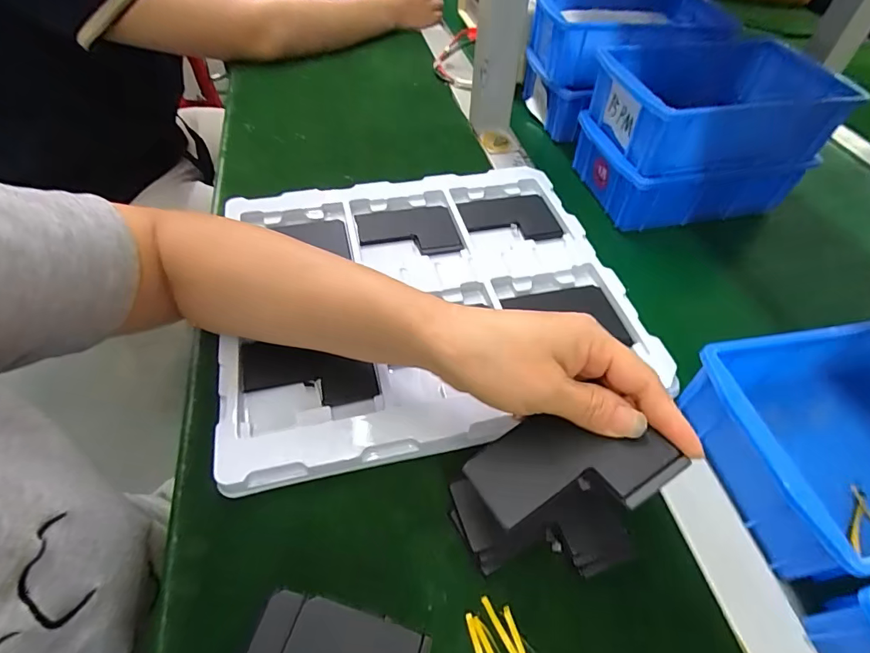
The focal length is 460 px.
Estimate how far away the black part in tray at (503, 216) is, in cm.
44.6
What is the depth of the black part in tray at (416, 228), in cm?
43.3
